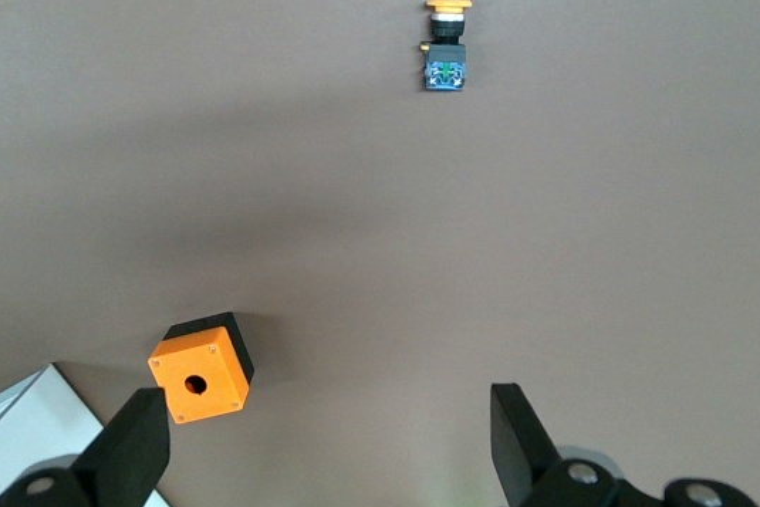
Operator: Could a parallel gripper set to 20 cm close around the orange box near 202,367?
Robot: Yes
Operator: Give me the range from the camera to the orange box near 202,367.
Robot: 20.7 in
